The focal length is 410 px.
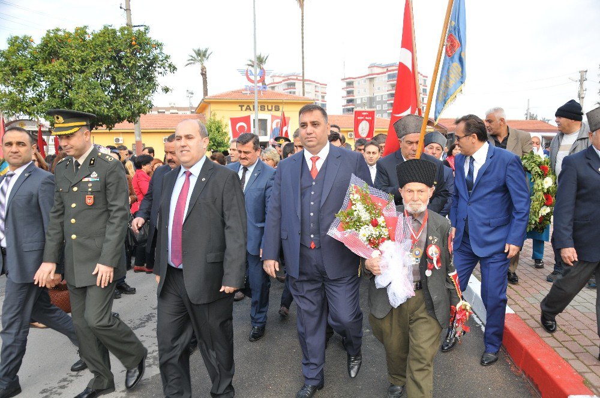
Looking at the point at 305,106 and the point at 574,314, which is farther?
the point at 574,314

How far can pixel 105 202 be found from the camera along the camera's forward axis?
3.54m

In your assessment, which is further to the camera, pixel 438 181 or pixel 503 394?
pixel 438 181

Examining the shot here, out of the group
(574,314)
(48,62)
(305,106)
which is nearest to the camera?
(305,106)

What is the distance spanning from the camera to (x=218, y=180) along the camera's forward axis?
10.7 feet

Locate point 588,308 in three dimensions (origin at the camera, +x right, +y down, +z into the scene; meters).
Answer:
(3.46, 1.32, 4.96)

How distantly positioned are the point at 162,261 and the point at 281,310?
93.2 inches

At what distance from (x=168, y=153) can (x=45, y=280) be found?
2.27m

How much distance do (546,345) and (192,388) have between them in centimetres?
327

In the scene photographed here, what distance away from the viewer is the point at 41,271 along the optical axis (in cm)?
357

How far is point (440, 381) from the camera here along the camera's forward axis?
3670 mm

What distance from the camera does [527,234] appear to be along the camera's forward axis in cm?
677

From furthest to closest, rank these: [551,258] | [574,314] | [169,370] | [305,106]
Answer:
1. [551,258]
2. [574,314]
3. [305,106]
4. [169,370]

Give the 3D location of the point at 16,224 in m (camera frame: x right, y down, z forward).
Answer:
(-2.54, 0.23, 3.70)

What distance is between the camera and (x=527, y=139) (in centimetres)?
661

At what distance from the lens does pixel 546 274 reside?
21.0ft

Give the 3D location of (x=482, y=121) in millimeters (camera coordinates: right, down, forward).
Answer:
(1867, -797, 4230)

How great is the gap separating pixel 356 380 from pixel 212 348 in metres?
1.37

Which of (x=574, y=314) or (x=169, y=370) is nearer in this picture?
(x=169, y=370)

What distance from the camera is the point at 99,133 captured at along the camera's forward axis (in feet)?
143

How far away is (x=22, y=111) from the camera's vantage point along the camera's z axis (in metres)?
15.4

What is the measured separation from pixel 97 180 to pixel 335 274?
2175 mm

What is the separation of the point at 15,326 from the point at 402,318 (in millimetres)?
3316
